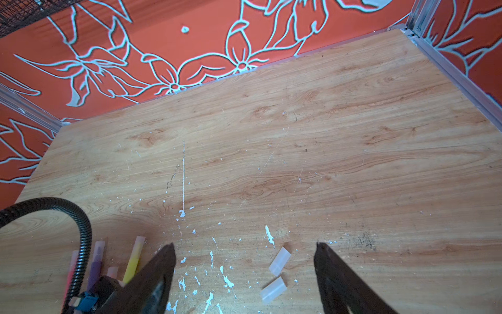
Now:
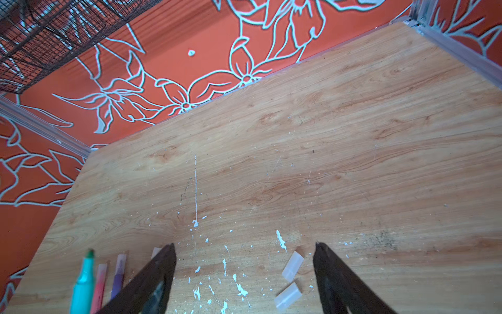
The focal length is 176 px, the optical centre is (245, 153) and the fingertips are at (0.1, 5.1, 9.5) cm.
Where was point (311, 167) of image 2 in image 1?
[303, 165]
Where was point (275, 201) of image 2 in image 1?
[266, 197]
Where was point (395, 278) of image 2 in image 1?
[372, 276]
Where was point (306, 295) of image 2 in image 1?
[291, 288]
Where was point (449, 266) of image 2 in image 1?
[419, 267]
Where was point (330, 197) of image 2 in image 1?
[319, 197]
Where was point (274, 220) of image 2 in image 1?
[263, 216]
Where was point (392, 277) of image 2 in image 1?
[370, 274]
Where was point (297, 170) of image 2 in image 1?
[289, 168]
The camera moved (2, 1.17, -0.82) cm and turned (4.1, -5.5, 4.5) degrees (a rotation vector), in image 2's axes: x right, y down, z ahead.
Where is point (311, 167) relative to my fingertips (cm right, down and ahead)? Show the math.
Same point in image 1: (303, 165)
Lens distortion: small
With the camera's turn undone = (303, 165) rotated by (-4.1, 5.5, -4.5) degrees = (324, 173)
Parallax in x = 324 − 311 = 13 px
Pixels from centre = 324 − 245 = 79 px
Depth = (focal length × move right − pixels from centre × move ahead) / parallax = (176 × 2 − 79 × (-0.82)) / 13 = (352 − (-64.78)) / 13 = 416.78 / 13 = 32.1 cm
Right of the camera ≈ 12.0 cm
Down from the camera ≈ 2.3 cm
Offset = (right, down, depth) − fingertips = (12.0, 2.3, 32.1) − (0.1, 5.1, 9.5) = (11.9, -2.8, 22.6) cm
Would closing now pinch that exact spot? no
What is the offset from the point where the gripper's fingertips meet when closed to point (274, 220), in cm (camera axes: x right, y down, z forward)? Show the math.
Same point in image 1: (263, 216)
Lens distortion: small
With the camera's turn undone = (263, 216) rotated by (-4.1, 5.5, -4.5) degrees = (287, 229)
Parallax in x = 287 − 274 = 13 px
Pixels from centre = 287 − 245 = 42 px
Depth = (focal length × move right − pixels from centre × move ahead) / parallax = (176 × 2 − 42 × (-0.82)) / 13 = (352 − (-34.44)) / 13 = 386.44 / 13 = 29.7 cm
Right of the camera ≈ 4.8 cm
Down from the camera ≈ 10.6 cm
Offset = (right, down, depth) − fingertips = (4.8, 10.6, 29.7) − (0.1, 5.1, 9.5) = (4.7, 5.5, 20.2) cm
Would closing now pinch that exact spot? no
